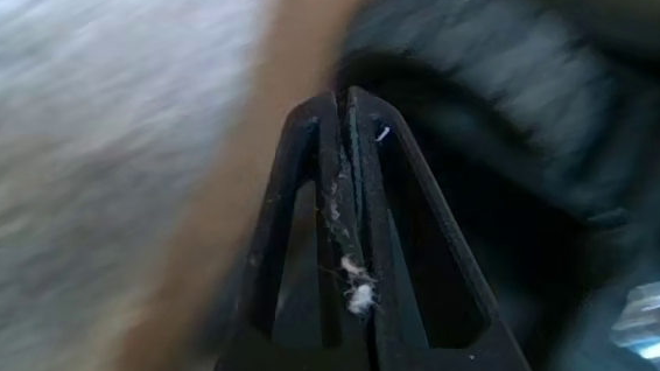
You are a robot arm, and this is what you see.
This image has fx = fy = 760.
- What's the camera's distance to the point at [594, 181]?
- about 14.3 inches
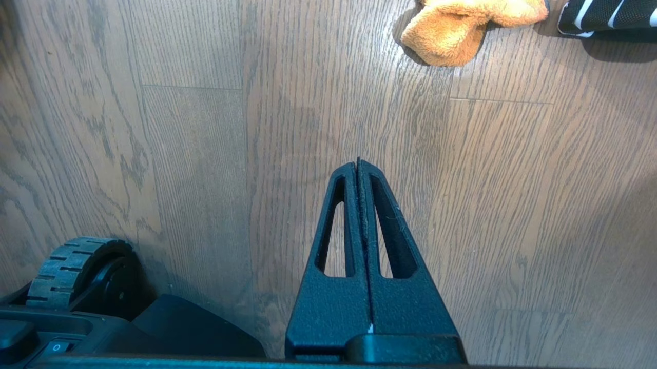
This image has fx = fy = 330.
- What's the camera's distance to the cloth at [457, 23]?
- about 11.9 inches
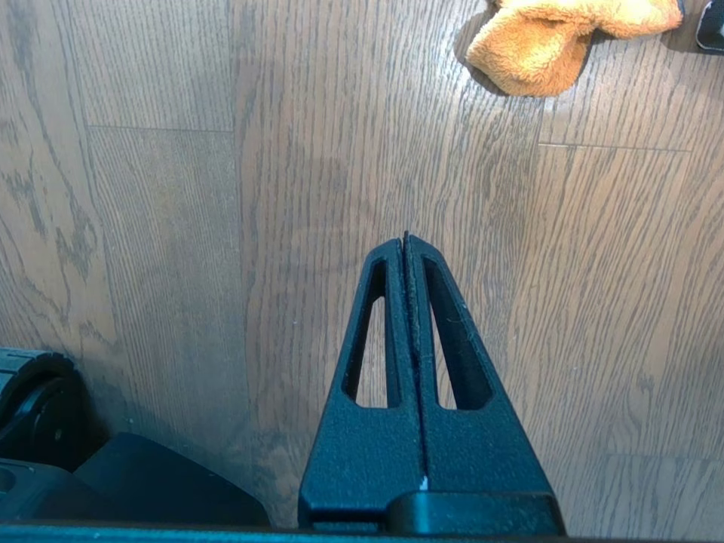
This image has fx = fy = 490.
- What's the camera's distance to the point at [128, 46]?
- about 15.1 inches
